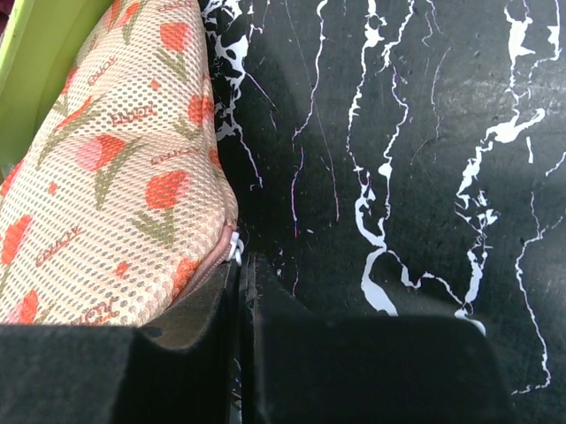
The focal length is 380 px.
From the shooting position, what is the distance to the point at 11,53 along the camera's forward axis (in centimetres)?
24.6

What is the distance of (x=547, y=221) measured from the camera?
17.1 centimetres

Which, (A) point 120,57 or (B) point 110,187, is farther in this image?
(A) point 120,57

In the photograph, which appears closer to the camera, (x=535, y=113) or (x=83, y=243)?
(x=83, y=243)

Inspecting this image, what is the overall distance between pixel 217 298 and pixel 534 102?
0.160 meters

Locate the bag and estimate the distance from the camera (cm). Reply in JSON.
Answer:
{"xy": [109, 177], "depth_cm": 15.0}

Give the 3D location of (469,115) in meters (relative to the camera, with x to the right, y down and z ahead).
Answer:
(0.086, -0.045, 0.182)

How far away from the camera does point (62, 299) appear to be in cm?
12.5

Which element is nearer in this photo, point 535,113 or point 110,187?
point 110,187

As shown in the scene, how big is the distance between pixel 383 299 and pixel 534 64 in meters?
0.130

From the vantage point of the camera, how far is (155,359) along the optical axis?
0.040m

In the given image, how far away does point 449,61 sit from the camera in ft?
0.601

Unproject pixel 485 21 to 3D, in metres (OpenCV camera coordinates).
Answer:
(0.090, -0.085, 0.174)

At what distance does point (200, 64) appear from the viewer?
0.201 m

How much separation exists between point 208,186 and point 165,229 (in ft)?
0.080

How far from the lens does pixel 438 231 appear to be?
19.4cm

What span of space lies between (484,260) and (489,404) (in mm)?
174

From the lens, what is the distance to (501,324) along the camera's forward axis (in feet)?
0.604
